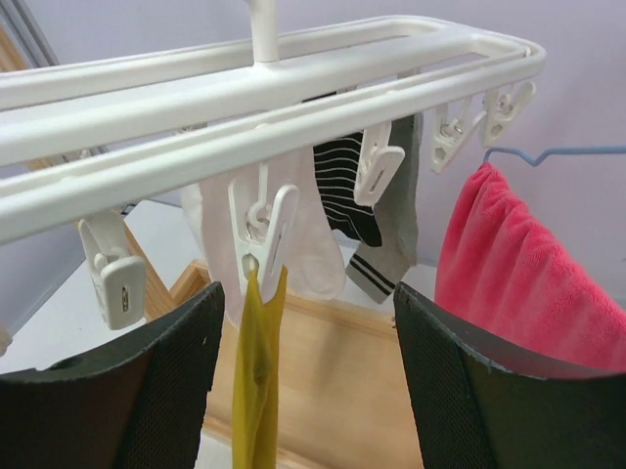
Query: Is the surface at (x=332, y=362) further back in the scene than the surface at (x=507, y=208)?
Result: yes
Query: So how much further back is the surface at (x=22, y=43) than the surface at (x=385, y=128), then? Answer in m. Roughly is fine. Leave out the unit.
Result: 0.45
Query: Give me the depth of the surface at (x=258, y=148). Answer in m. Roughly is fine. Leave out the unit.
Result: 0.15
Query: Find the distance between the surface at (x=107, y=85) and the surface at (x=22, y=43). Answer in m. Roughly is fine. Leave out the unit.
Result: 0.63
Query: Would you say the surface at (x=188, y=139) lies more than 0.09 m from where the camera is?
Result: yes
